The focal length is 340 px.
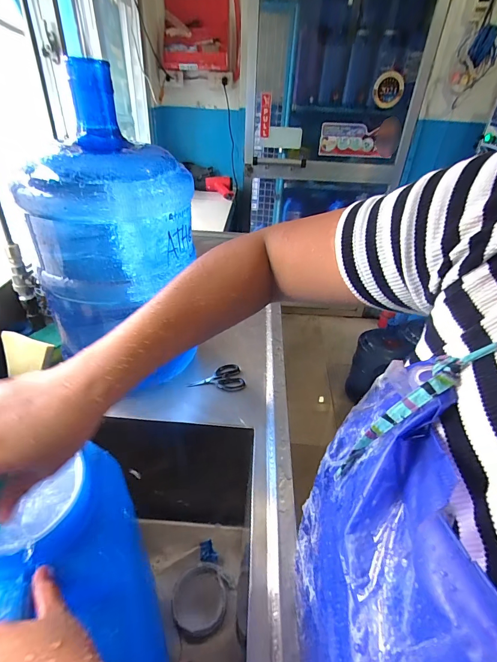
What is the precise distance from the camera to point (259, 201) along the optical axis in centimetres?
278.5

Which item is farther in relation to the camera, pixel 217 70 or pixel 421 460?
pixel 217 70

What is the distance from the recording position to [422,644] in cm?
14.6

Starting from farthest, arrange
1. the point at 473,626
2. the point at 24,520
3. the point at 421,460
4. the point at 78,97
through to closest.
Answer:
1. the point at 78,97
2. the point at 24,520
3. the point at 421,460
4. the point at 473,626

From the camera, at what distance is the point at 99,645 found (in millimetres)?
281

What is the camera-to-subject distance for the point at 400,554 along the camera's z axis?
0.574 feet

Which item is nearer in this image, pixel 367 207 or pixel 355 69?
pixel 367 207

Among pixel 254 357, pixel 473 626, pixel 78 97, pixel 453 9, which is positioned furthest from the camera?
pixel 453 9

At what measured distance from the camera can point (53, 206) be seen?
413mm

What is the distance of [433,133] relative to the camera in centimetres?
172.4

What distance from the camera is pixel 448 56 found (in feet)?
4.931

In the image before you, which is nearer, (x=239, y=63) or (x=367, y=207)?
(x=367, y=207)

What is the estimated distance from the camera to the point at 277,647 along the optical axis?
0.357 metres

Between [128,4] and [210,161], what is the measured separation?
730 millimetres

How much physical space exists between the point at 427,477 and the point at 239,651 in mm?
662

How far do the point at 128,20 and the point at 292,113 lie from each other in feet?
4.501

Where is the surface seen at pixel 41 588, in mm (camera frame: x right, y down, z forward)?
(-161, 201, 265)

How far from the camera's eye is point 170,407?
23.98 inches

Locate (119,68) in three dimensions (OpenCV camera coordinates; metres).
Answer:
(-0.552, -1.122, 1.453)

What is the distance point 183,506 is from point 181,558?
0.099 m

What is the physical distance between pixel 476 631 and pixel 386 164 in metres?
2.127

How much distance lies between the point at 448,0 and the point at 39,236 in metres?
1.950

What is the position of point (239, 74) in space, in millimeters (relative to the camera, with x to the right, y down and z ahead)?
(-45, -1343, 1780)
